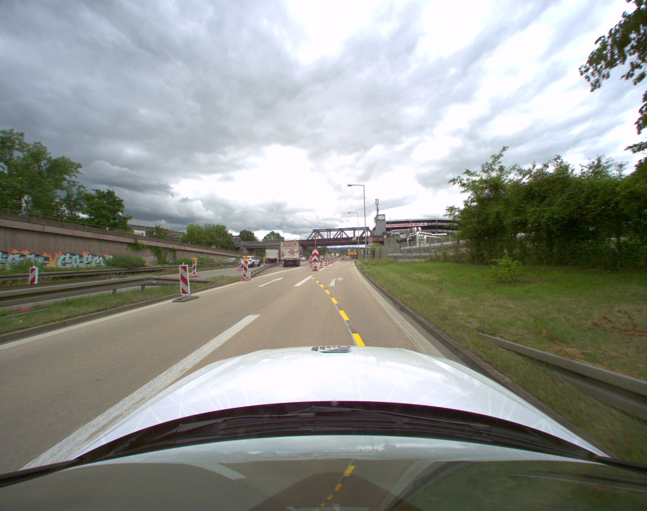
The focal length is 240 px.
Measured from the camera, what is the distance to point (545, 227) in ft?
36.8

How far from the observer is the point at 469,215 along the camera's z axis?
53.1 ft

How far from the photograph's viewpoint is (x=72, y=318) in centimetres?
567

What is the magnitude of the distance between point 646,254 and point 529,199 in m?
4.28

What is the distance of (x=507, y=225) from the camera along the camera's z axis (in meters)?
12.9

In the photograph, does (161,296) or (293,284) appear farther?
(293,284)

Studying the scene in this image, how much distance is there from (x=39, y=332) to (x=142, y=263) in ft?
60.3

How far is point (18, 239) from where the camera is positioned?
21915 millimetres

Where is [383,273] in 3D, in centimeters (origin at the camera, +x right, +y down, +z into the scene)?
(370, 126, 1629)

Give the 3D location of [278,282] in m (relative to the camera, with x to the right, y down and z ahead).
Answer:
(-2.84, 1.63, 13.96)

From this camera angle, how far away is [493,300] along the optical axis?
642 centimetres

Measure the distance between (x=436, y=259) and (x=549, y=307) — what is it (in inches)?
702

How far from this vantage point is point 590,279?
25.7 ft

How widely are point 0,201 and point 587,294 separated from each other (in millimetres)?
55740

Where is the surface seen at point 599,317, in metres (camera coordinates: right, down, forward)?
(5.09, 1.18, 4.54)

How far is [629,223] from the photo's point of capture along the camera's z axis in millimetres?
8130

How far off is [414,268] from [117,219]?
49.6 metres

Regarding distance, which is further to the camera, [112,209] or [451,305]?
[112,209]

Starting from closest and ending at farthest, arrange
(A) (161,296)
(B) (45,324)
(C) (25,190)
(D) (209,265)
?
(B) (45,324), (A) (161,296), (D) (209,265), (C) (25,190)

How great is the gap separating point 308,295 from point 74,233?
31492mm

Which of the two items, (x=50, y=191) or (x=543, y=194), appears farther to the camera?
(x=50, y=191)

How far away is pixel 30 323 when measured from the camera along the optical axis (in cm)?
507

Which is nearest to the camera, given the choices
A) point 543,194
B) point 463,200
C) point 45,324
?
point 45,324
